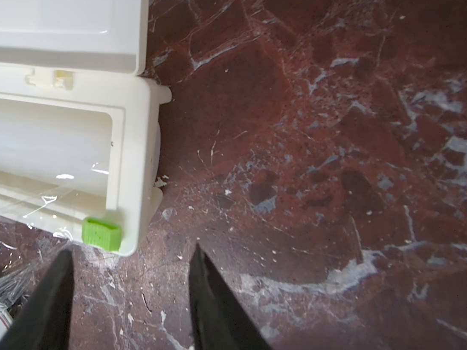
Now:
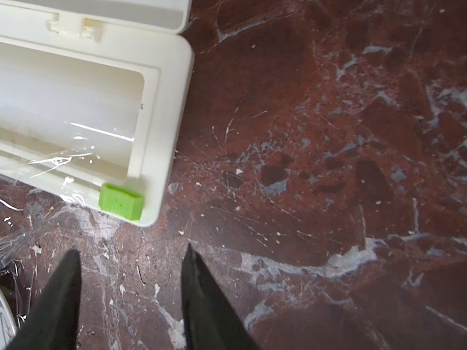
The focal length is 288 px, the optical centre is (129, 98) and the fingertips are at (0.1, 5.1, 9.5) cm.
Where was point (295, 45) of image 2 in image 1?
[265, 65]
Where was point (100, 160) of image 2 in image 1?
[86, 194]
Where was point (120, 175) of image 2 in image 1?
[101, 208]
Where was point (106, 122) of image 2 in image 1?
[84, 160]
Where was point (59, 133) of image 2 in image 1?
[47, 173]
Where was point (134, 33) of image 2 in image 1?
[99, 78]
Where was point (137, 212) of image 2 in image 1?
[116, 243]
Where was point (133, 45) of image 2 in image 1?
[99, 89]
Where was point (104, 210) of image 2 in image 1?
[87, 243]
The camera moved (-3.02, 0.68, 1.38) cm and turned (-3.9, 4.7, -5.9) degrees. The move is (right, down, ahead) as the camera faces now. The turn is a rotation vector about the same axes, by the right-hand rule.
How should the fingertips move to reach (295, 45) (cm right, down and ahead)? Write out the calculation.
In image 1: (265, 65)
Lens distortion: small
Without the rotation = (265, 65) rotated by (3.9, -4.7, 5.9) degrees = (242, 59)
Shift in x = 242 - 295 = -53 px
Pixels from centre = 242 - 129 = 113 px
Depth = (focal length * move right - pixels from centre * move ahead) / shift = (288 * (-3.02) - 113 * 1.38) / (-53) = (-869.76 - 155.94) / (-53) = -1025.7 / (-53) = 19.4 cm
Right of the camera ~ 11.2 cm
Down from the camera ~ -3.3 cm
From the fingertips = (right, down, depth) - fingertips = (11.2, -3.3, 19.4) - (0.1, 5.1, 9.5) = (11.1, -8.4, 9.9) cm
Between the fingers? no
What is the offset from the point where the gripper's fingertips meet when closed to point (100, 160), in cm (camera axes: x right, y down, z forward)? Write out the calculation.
In image 1: (86, 194)
Lens distortion: small
Without the rotation = (86, 194) rotated by (3.9, -4.7, 5.9) degrees = (54, 168)
Shift in x = 54 - 100 = -46 px
Pixels from centre = 54 - 129 = -75 px
Depth = (focal length * move right - pixels from centre * move ahead) / shift = (288 * (-3.02) - (-75) * 1.38) / (-46) = (-869.76 - (-103.5)) / (-46) = -766.26 / (-46) = 16.7 cm
Right of the camera ~ -1.6 cm
Down from the camera ~ 3.3 cm
From the fingertips = (right, down, depth) - fingertips = (-1.6, 3.3, 16.7) - (0.1, 5.1, 9.5) = (-1.7, -1.8, 7.2) cm
Between the fingers? no
